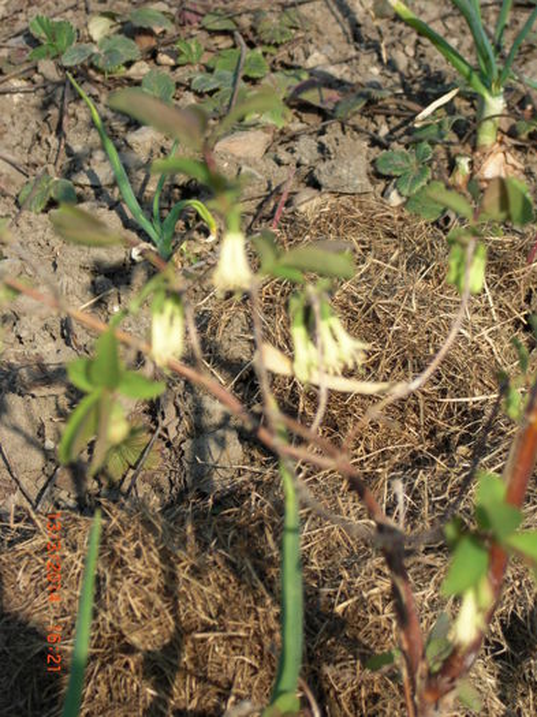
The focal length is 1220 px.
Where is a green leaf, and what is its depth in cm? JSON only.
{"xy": [163, 116], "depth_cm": 42.3}
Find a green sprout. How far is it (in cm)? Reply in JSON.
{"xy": [130, 200], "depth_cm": 81.9}
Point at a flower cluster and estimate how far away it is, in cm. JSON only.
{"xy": [328, 340], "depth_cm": 46.2}
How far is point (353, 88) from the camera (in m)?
0.991
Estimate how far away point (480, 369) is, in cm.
76.6
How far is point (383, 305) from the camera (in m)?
0.801
